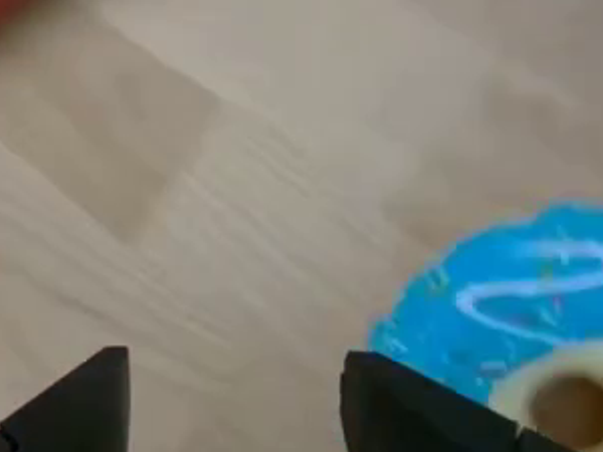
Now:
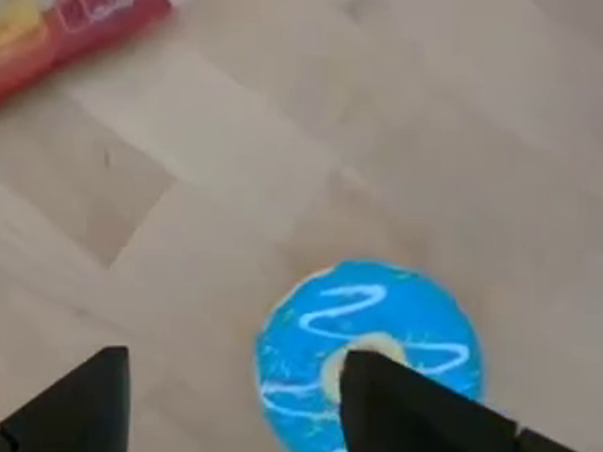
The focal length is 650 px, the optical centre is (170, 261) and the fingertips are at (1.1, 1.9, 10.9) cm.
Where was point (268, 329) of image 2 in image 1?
[396, 312]
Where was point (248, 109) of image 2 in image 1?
out of view
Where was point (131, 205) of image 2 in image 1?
[164, 156]
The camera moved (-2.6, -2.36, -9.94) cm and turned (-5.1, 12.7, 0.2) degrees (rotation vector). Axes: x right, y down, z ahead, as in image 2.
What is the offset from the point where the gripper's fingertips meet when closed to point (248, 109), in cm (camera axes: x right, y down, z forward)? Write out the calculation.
Match in image 1: out of view, so can't triangulate
Depth ≈ 27.2 cm
Right of the camera = (x - centre x) × depth / focal length = (248 - 170) × 27.2 / 650 = 3.3 cm
Down from the camera = (y - centre y) × depth / focal length = (109 - 261) × 27.2 / 650 = -6.4 cm
Offset = (right, down, depth) - fingertips = (3.3, -6.4, 27.2) - (1.1, 1.9, 10.9) = (2.2, -8.3, 16.3) cm
Would closing now pinch that exact spot? no
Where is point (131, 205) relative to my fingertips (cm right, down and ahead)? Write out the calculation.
Match in image 1: (164, 156)
Lens distortion: small
Without the rotation = (164, 156) rotated by (5.1, -12.7, -0.2) degrees = (15, 92)
Disparity in x = 15 - 131 = -116 px
Pixels from centre = 15 - 170 = -155 px
Depth = (focal length × move right - pixels from centre × move ahead) / disparity = (650 × (-2.6) - (-155) × (-9.94)) / (-116) = (-1690 - 1540.7) / (-116) = -3230.7 / (-116) = 27.9 cm
Right of the camera = (x - centre x) × depth / focal length = (131 - 170) × 27.9 / 650 = -1.7 cm
Down from the camera = (y - centre y) × depth / focal length = (205 - 261) × 27.9 / 650 = -2.4 cm
Offset = (right, down, depth) - fingertips = (-1.7, -2.4, 27.9) - (1.1, 1.9, 10.9) = (-2.8, -4.3, 17.0) cm
Would closing now pinch that exact spot? no
